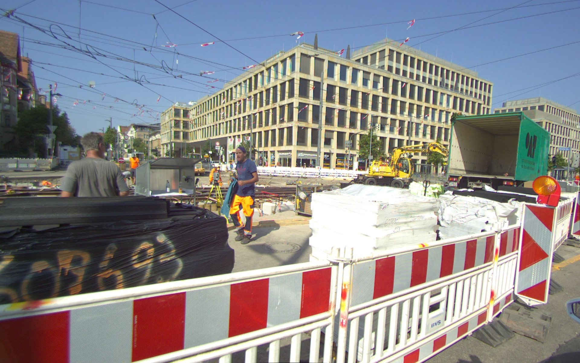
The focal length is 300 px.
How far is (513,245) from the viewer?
11.4ft

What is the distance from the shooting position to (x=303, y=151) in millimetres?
49410

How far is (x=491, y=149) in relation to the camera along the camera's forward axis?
17495 millimetres

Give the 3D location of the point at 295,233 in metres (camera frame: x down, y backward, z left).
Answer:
(1.07, -6.76, -0.08)

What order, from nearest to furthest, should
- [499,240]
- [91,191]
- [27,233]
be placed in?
1. [91,191]
2. [499,240]
3. [27,233]

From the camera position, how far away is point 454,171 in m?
13.2

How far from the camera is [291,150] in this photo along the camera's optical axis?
48.0m

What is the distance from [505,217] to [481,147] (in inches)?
614

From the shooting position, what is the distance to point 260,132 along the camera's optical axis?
57.1 meters

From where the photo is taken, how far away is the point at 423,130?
66.4 metres

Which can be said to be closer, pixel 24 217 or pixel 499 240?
pixel 499 240

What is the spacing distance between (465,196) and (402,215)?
13884 mm

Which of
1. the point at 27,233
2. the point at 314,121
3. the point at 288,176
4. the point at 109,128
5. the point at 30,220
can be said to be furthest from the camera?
the point at 109,128

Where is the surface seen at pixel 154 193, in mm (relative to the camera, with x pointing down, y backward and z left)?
(242, -7638, 3548)

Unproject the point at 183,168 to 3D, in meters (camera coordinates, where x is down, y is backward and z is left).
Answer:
(-0.45, -8.93, 3.26)

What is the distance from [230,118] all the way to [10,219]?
2566 inches

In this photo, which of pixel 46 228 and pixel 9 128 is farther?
pixel 9 128

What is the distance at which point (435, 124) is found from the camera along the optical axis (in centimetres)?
6802

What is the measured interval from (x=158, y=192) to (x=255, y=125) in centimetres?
5267

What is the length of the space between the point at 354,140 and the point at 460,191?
42.8 meters

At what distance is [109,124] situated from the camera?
57070 mm

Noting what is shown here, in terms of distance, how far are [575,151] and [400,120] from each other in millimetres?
41492

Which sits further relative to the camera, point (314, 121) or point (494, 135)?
point (314, 121)
